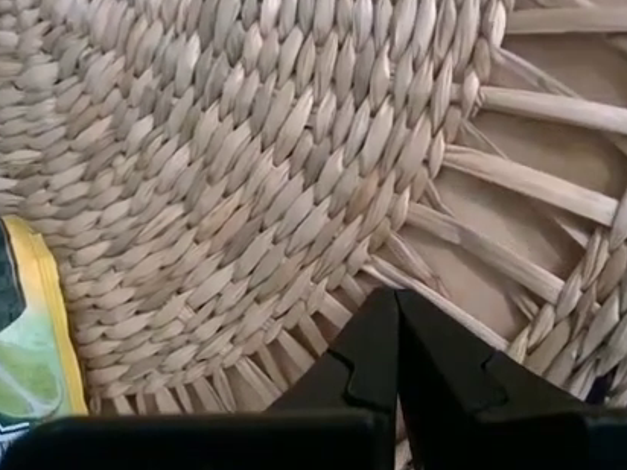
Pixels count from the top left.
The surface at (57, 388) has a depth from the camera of 12 centimetres.
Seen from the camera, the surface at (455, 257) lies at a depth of 10 centimetres.
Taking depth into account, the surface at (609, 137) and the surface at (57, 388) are 13 centimetres apart.
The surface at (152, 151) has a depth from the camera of 11 centimetres.
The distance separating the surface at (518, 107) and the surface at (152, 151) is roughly 8 centimetres.
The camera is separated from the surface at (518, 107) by 9 centimetres.
